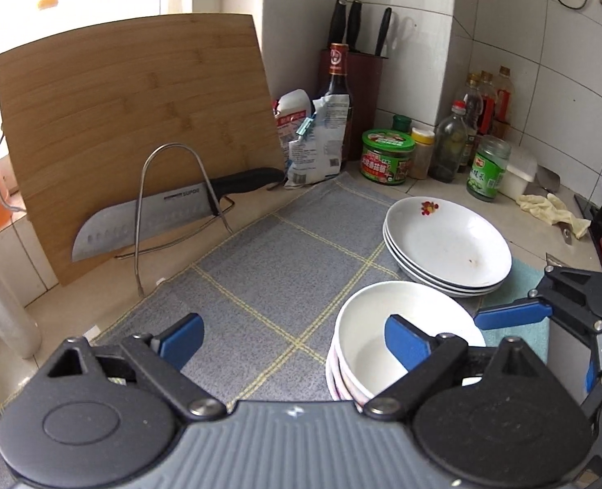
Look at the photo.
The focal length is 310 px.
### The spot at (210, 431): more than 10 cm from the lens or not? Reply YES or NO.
NO.

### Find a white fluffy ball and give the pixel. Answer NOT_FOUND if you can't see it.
NOT_FOUND

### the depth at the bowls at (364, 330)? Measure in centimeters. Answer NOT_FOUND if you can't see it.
It's roughly 22.6 cm from the lens.

